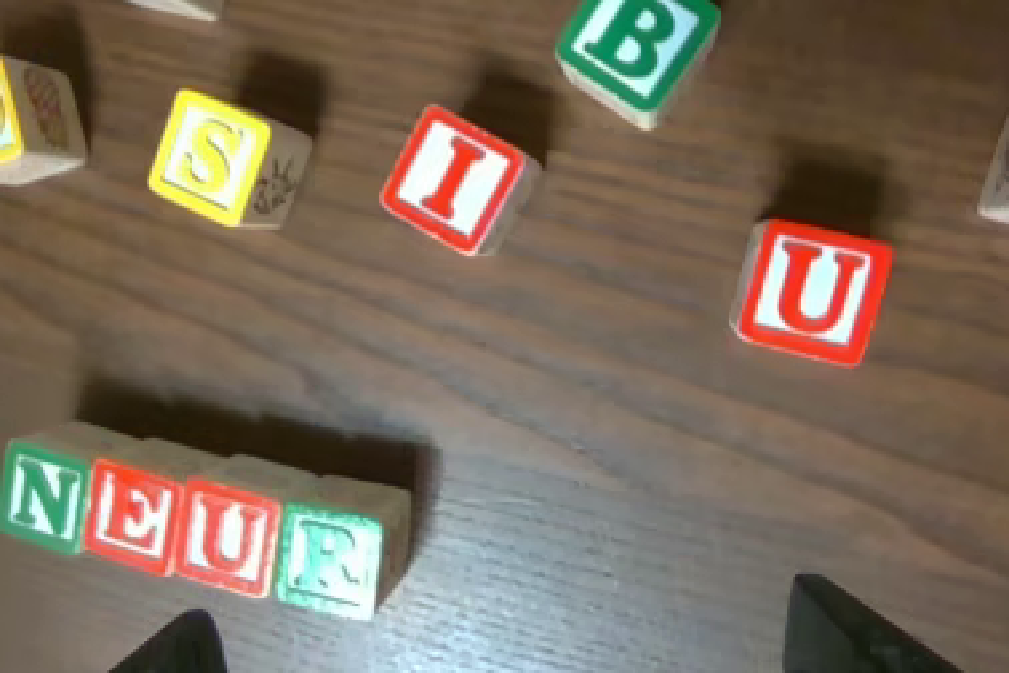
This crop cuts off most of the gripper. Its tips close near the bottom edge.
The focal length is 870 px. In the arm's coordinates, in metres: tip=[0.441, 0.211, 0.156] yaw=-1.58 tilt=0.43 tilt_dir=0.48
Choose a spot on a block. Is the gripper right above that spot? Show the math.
Block: at (636, 41)
Spot straight below the gripper: (594, 439)
Offset right in the image ≈ 0.011 m
Offset up in the image ≈ 0.103 m
Image right, in the arm's axes = (cos(yaw), sin(yaw)) = (cos(-1.58), sin(-1.58)) = (-0.009, -1.000)
Image up, in the arm's axes = (-sin(yaw), cos(yaw)) = (1.000, -0.009)
Move = offset right × image right + offset up × image up = 0.011 × (-0.009, -1.000) + 0.103 × (1.000, -0.009) = (0.103, -0.012) m
New position = tip + move = (0.441, 0.211) + (0.103, -0.012) = (0.544, 0.199) m
Distance to move = √(0.103² + (-0.012)²) = 0.104 m
Lined up (within 0.02 m)? 0.104 ≥ 0.02, so no
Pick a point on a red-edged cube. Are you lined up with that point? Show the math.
Red-edged cube: at (815, 273)
Spot straight below the gripper: (594, 439)
Offset right in the image ≈ 0.055 m
Offset up in the image ≈ 0.047 m
Image right, in the arm's axes = (cos(yaw), sin(yaw)) = (cos(-1.58), sin(-1.58)) = (-0.009, -1.000)
Image up, in the arm's axes = (-sin(yaw), cos(yaw)) = (1.000, -0.009)
Move = offset right × image right + offset up × image up = 0.055 × (-0.009, -1.000) + 0.047 × (1.000, -0.009) = (0.047, -0.055) m
New position = tip + move = (0.441, 0.211) + (0.047, -0.055) = (0.488, 0.156) m
Distance to move = √(0.047² + (-0.055)²) = 0.072 m
Lined up (within 0.02 m)? 0.072 ≥ 0.02, so no
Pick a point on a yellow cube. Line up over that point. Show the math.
Yellow cube: at (233, 156)
Spot straight below the gripper: (594, 439)
Offset right in the image ≈ -0.096 m
Offset up in the image ≈ 0.078 m
Image right, in the arm's axes = (cos(yaw), sin(yaw)) = (cos(-1.58), sin(-1.58)) = (-0.009, -1.000)
Image up, in the arm's axes = (-sin(yaw), cos(yaw)) = (1.000, -0.009)
Move = offset right × image right + offset up × image up = -0.096 × (-0.009, -1.000) + 0.078 × (1.000, -0.009) = (0.079, 0.095) m
New position = tip + move = (0.441, 0.211) + (0.079, 0.095) = (0.520, 0.306) m
Distance to move = √(0.079² + 0.095²) = 0.124 m
Lined up to begin with (within 0.02 m)? 0.124 ≥ 0.02, so no
